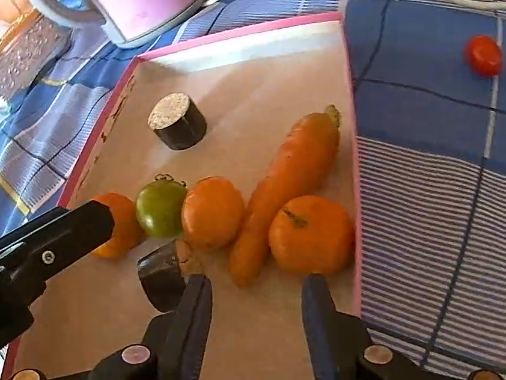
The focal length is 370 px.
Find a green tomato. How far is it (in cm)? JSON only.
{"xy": [160, 208], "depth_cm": 19.7}
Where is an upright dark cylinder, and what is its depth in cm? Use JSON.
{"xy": [177, 124], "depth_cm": 23.8}
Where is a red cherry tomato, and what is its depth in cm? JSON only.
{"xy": [484, 55], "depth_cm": 20.2}
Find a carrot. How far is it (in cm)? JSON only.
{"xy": [288, 175], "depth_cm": 18.4}
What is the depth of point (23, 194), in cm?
29.9
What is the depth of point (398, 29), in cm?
25.4
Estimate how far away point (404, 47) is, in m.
0.25
